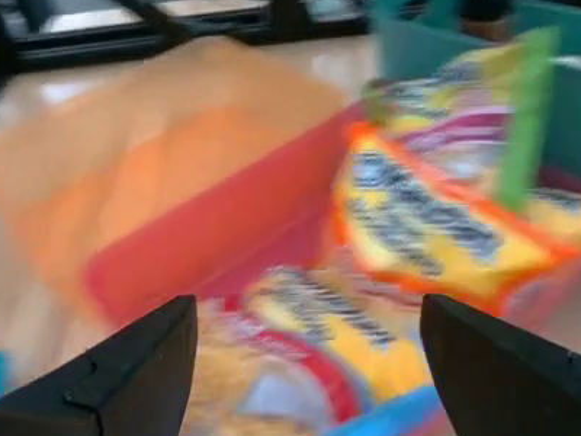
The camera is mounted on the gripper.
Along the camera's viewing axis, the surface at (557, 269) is 20.0 centimeters out.
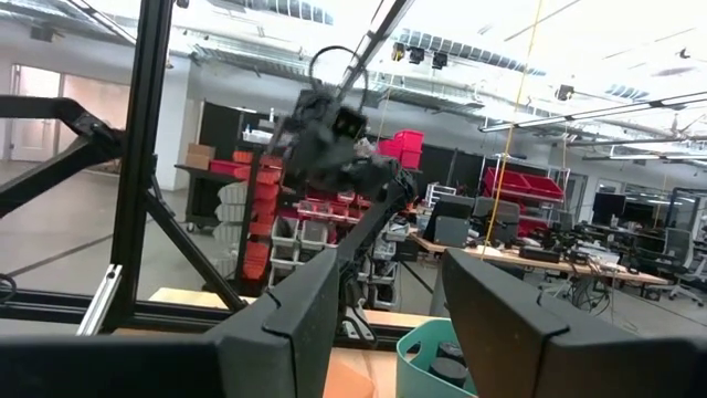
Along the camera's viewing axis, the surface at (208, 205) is 350.4 centimeters out.
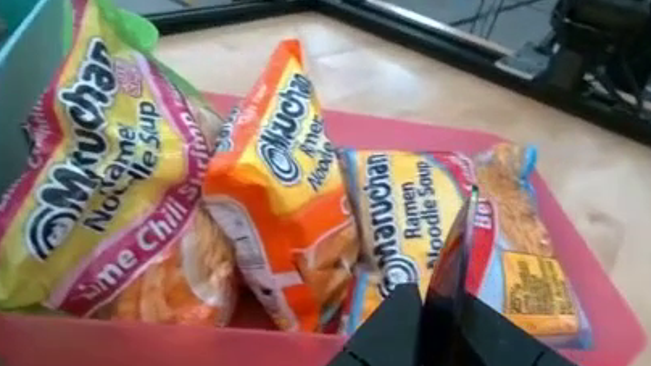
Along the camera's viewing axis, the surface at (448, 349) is 8.5 centimeters out.
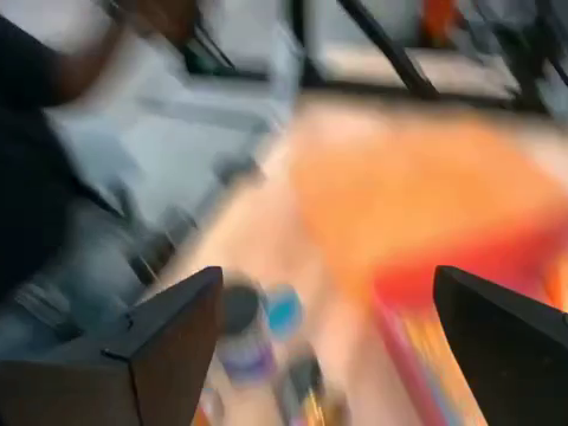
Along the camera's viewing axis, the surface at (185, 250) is 46.2 centimeters out.
